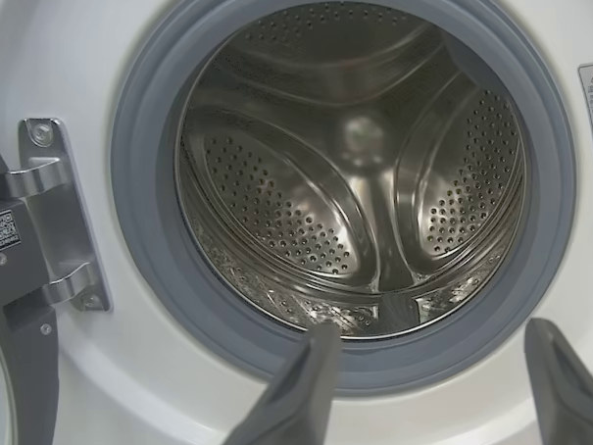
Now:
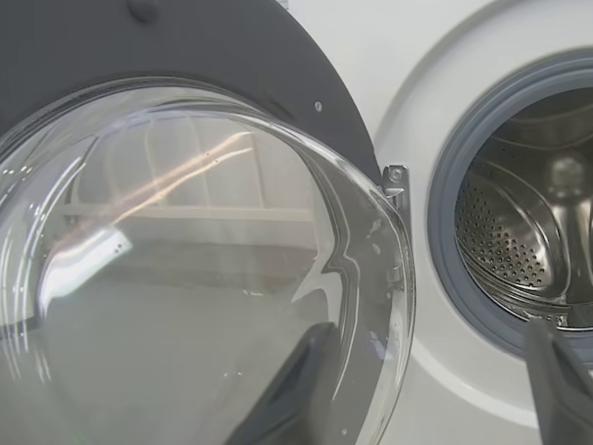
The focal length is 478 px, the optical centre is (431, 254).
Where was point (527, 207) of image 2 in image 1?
[319, 178]
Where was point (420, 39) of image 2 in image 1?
out of view
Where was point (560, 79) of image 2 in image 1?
out of view
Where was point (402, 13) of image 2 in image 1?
out of view
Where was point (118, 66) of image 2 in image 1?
out of view
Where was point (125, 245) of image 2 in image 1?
out of view
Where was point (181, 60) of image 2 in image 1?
out of view
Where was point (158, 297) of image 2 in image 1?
out of view
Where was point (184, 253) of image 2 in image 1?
out of view
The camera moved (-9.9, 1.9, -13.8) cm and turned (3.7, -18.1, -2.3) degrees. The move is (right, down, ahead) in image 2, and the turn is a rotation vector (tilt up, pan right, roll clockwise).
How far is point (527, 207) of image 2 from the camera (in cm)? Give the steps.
In image 1: (319, 178)
Lens distortion: small
Corrected for the turn = (319, 178) rotated by (-3.7, 18.1, 2.3) degrees = (475, 210)
Shift in x = 475 - 527 = -52 px
Pixels from centre = 475 - 431 = 44 px
Depth = (focal length · move right - pixels from centre · move ahead) / shift = (478 · (-9.9) - 44 · (-13.8)) / (-52) = (-4732.2 - (-607.2)) / (-52) = -4125 / (-52) = 79.3 cm
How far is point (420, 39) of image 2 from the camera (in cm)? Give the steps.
In image 1: out of view, so can't triangulate
Estimated depth ≈ 42.7 cm
